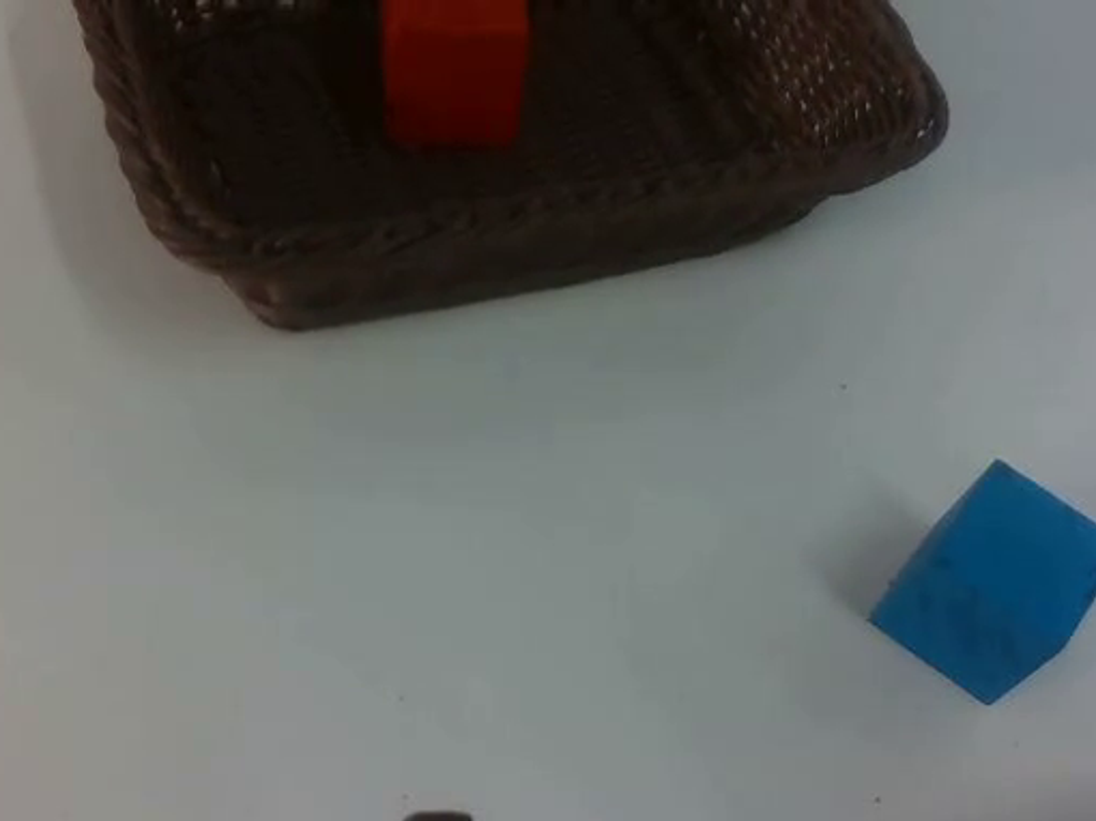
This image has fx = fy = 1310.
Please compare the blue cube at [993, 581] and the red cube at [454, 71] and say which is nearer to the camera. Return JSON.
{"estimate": "blue cube"}

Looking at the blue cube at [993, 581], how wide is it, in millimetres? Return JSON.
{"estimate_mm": 53}

